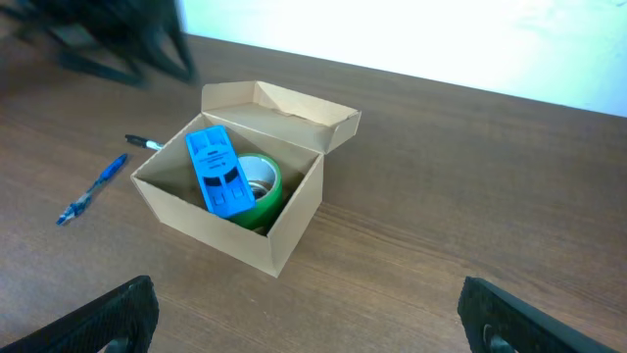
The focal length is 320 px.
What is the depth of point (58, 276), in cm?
40.0
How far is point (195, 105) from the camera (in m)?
0.628
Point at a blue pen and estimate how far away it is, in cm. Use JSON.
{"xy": [79, 205], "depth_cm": 46.6}
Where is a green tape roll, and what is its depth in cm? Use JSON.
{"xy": [260, 168], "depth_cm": 42.9}
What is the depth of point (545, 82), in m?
0.610
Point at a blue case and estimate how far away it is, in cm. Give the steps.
Position in the image: (227, 192)
Opposite edges: (197, 179), (239, 164)
Apparent span = sqrt((239 - 197)^2 + (179 - 164)^2) = 45 px
Actual span ≈ 5.1 cm
Depth = focal length * actual span / apparent span = 320 * 5.1 / 45 = 36.3 cm
